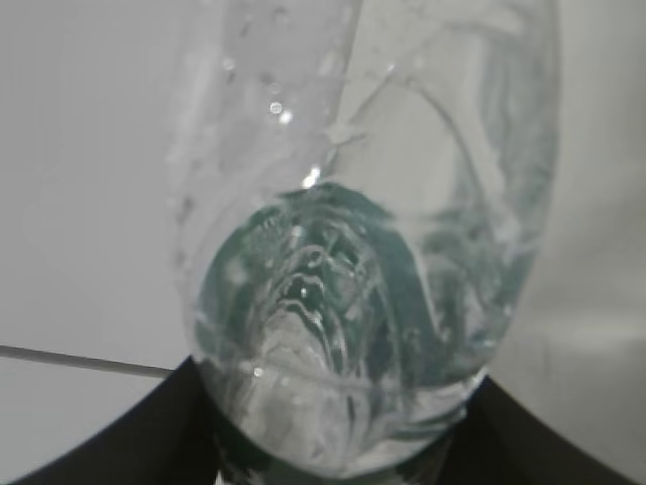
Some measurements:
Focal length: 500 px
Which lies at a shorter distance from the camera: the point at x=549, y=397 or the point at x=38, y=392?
point at x=549, y=397

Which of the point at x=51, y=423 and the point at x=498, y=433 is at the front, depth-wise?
point at x=498, y=433

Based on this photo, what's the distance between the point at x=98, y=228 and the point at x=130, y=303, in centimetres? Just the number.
6.0

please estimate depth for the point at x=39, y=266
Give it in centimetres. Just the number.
35.8

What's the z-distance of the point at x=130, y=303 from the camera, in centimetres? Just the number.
36.7

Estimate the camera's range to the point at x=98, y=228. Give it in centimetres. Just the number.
36.6

